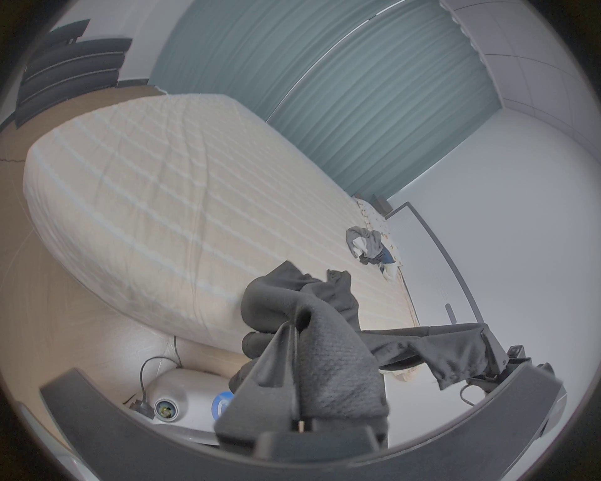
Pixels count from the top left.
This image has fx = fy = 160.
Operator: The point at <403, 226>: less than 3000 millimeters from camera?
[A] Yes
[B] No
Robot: [A]
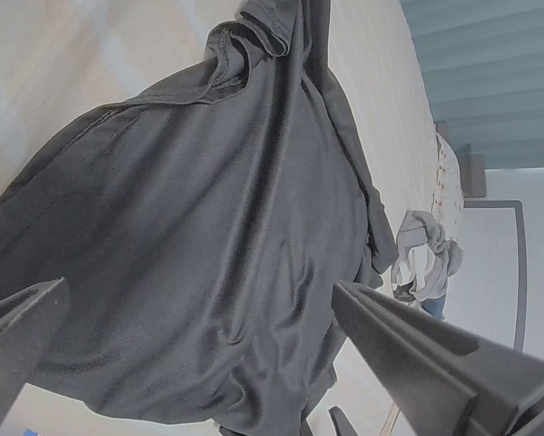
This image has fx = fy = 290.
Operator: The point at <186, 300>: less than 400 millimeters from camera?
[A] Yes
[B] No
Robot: [A]
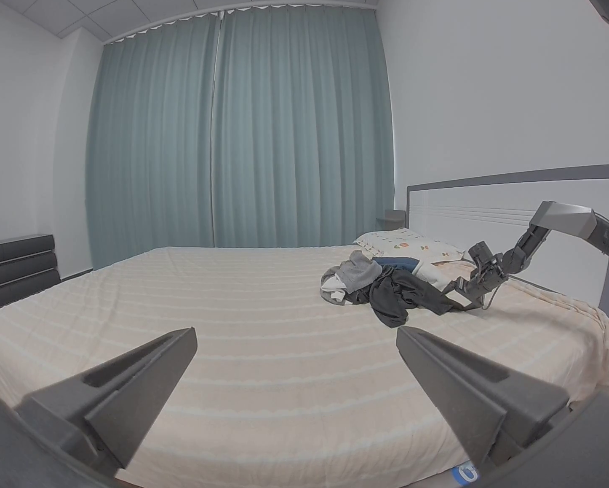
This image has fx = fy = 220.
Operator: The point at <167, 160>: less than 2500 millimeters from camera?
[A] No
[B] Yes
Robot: [B]
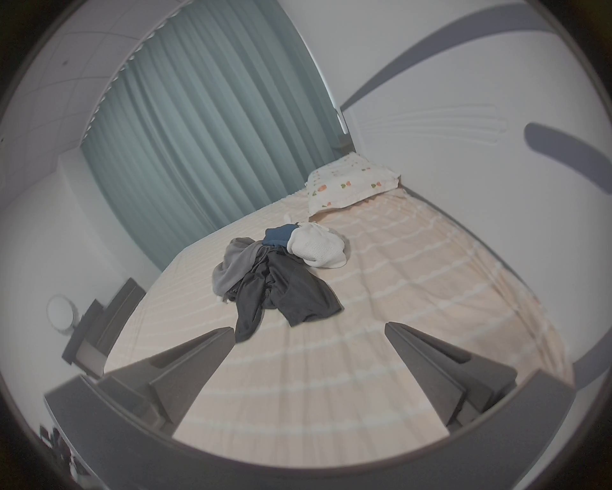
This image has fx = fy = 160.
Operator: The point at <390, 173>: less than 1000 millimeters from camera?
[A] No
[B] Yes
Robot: [B]
